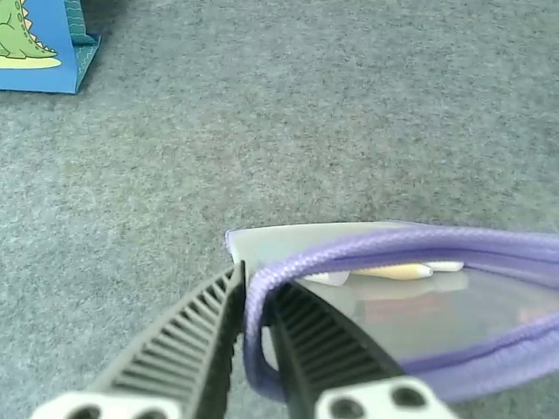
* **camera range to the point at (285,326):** 10 cm
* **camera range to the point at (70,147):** 36 cm
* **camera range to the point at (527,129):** 35 cm
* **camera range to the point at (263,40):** 41 cm
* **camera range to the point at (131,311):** 29 cm
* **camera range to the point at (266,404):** 26 cm
